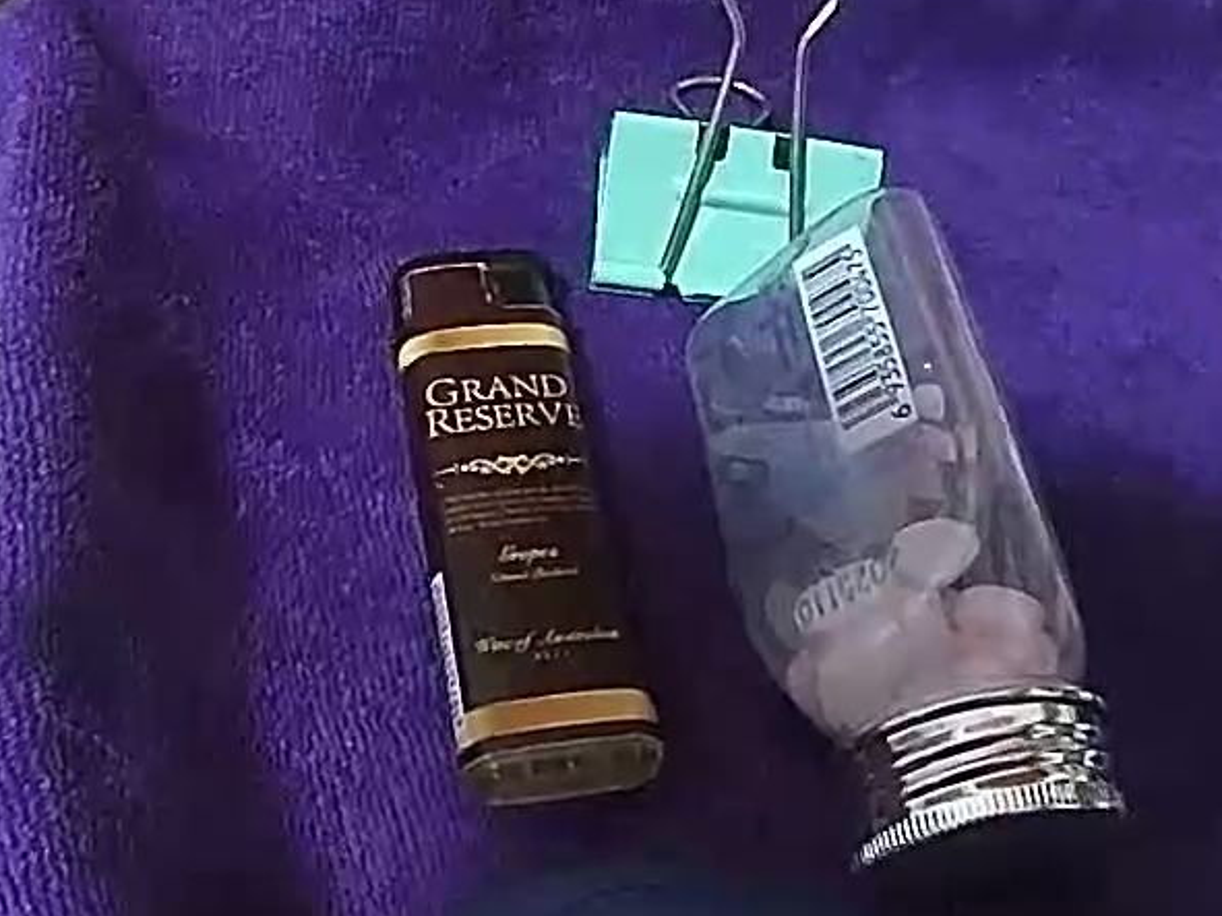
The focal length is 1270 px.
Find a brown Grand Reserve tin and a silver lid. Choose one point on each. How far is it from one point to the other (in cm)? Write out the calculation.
Brown Grand Reserve tin: at (524, 530), depth ~ 14.6 cm
Silver lid: at (987, 776), depth ~ 11.9 cm
Offset in the image plane ~ 5.4 cm
Depth offset = 14.6 - 11.9 = 2.7 cm
Distance = sqrt(offset in the image plane**2 + depth offset**2) = sqrt(5.4**2 + 2.7**2) = 6.0 cm
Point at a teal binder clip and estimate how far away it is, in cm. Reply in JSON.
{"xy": [730, 209], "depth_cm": 17.5}
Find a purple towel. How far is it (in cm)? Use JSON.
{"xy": [182, 540], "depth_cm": 13.6}
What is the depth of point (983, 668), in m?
0.124
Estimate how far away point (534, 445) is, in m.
0.152
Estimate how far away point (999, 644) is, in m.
0.125
